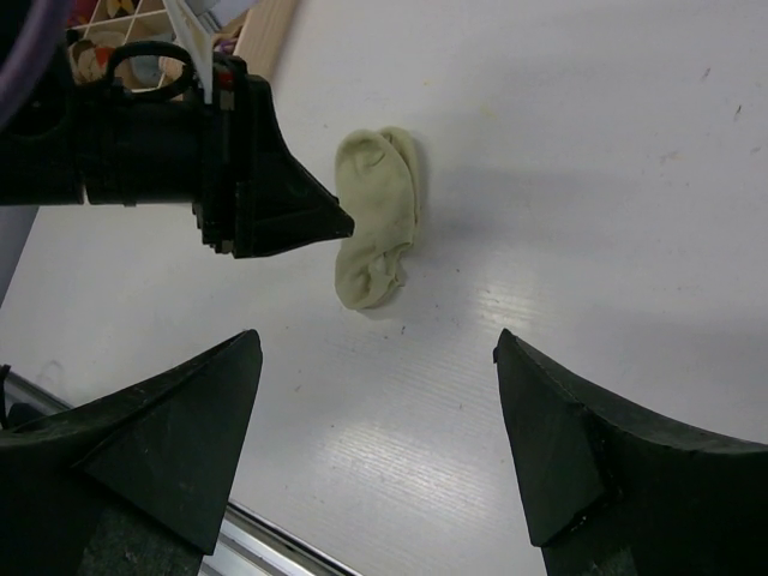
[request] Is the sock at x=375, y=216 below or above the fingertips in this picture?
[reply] Above.
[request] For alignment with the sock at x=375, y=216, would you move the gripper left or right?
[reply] Left.
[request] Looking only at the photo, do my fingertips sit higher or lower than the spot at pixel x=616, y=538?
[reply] Higher.
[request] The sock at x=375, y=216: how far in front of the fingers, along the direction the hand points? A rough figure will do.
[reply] 9 in.
